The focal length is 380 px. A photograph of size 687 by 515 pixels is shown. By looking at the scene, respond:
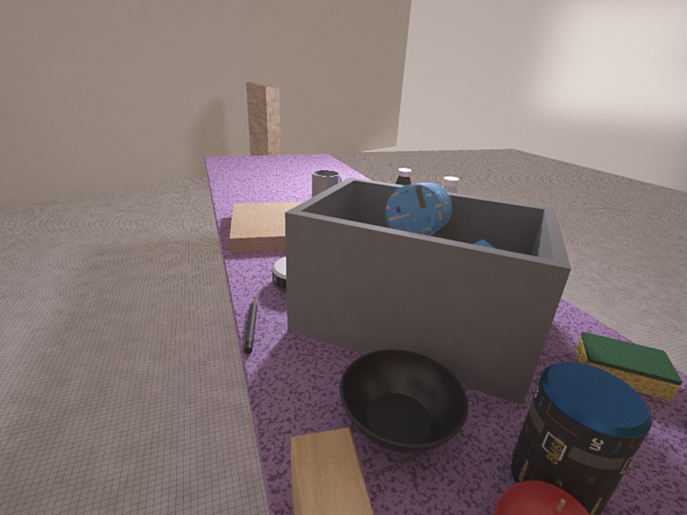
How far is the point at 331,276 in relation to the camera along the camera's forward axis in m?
0.45

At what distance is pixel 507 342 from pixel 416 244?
0.459ft

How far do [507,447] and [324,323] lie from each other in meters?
0.24

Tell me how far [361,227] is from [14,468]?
47.02 inches

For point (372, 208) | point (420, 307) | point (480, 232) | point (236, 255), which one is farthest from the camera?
point (236, 255)

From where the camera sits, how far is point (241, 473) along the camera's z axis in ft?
3.26

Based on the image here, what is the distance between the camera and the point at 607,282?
2.07 m

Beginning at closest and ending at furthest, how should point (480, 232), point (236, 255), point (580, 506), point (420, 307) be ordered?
point (580, 506), point (420, 307), point (480, 232), point (236, 255)

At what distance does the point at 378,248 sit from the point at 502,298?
13.6 cm

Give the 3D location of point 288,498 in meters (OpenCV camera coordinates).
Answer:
(-0.046, 0.200, 0.312)

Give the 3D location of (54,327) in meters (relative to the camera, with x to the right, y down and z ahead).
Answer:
(-1.152, 0.279, 1.499)

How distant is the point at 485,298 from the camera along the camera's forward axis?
1.260 feet

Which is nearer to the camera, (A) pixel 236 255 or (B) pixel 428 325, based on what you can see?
(B) pixel 428 325

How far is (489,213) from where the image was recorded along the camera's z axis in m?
0.53

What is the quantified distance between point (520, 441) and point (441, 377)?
0.10m

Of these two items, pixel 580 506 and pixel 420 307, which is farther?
pixel 420 307

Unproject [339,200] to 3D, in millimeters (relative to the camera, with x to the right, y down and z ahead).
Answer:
(-6, -84, 555)

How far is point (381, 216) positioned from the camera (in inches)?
23.56

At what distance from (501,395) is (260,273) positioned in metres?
0.42

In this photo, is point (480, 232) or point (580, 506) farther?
point (480, 232)

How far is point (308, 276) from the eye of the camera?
0.47m

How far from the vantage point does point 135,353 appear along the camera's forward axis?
1388mm

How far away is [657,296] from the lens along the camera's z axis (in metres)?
1.96
